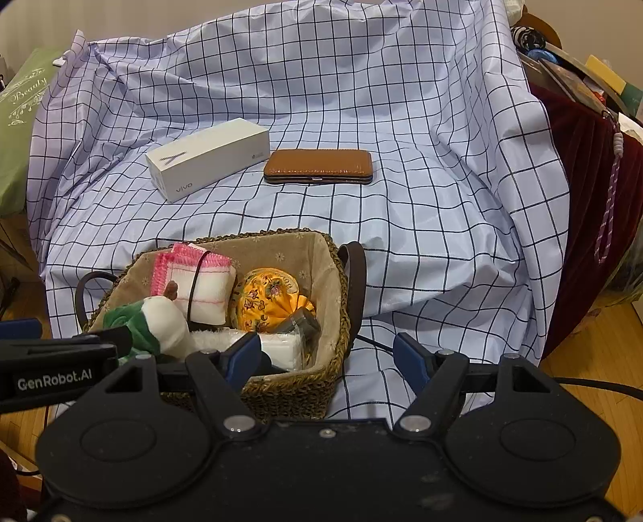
The pink-edged folded cloth located at [201, 281] vs the brown leather case located at [319, 166]: is the first one nearer the camera? yes
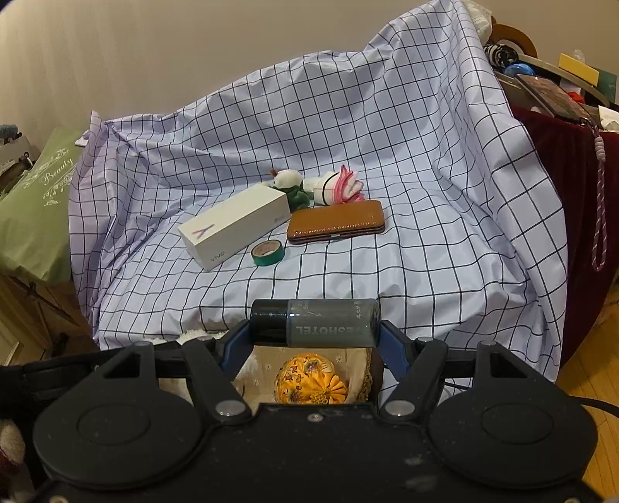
Pixel [440, 102] vs the bottle located at [315, 323]: is the first one nearer the camera? no
